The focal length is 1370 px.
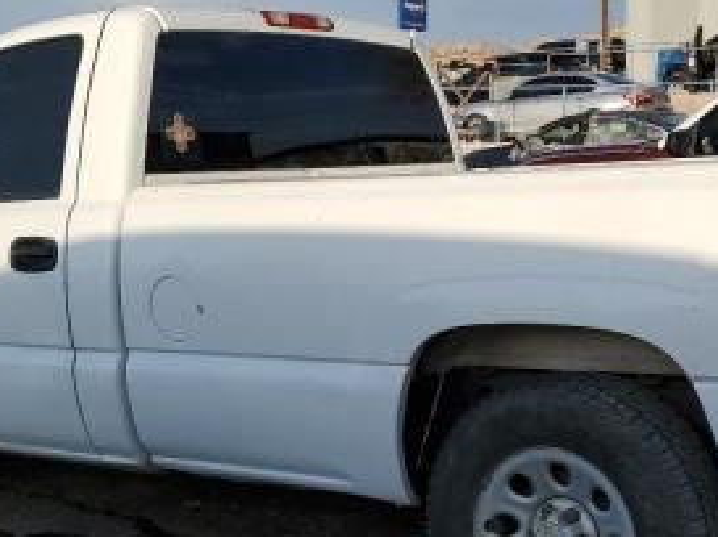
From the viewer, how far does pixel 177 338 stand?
4398 mm

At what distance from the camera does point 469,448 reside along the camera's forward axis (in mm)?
3872

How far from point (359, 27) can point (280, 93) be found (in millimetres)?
693

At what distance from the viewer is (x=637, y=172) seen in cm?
354

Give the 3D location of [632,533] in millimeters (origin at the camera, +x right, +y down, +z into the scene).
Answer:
(738, 713, 3630)

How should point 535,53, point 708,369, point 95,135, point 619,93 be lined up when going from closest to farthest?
1. point 708,369
2. point 95,135
3. point 619,93
4. point 535,53

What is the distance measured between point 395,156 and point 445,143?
1.23ft

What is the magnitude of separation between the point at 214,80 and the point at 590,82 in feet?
86.3

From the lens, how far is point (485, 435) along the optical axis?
12.6ft

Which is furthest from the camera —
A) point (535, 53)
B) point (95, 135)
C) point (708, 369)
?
point (535, 53)

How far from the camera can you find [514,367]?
3848 mm

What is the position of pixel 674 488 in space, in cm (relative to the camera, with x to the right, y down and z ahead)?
(82, 57, 351)

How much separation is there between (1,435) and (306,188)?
1699 mm

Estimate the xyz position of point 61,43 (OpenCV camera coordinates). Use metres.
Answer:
(-1.04, -0.78, 5.01)

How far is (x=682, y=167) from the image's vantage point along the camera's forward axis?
353 centimetres

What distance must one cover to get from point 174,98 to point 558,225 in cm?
177

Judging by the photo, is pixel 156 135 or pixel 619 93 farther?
pixel 619 93

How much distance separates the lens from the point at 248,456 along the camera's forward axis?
4368mm

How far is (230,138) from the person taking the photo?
4969 millimetres

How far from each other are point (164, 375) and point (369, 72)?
69.3 inches

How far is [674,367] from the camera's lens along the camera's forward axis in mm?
3549
